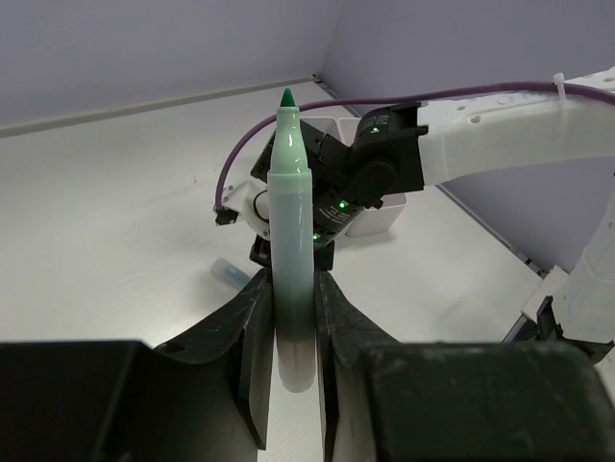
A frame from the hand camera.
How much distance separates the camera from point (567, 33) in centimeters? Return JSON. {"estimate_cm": 60.8}
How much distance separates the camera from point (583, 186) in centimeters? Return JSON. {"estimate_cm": 67.1}
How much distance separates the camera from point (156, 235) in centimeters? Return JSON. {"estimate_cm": 52.2}
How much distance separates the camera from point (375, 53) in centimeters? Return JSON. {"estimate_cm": 86.6}
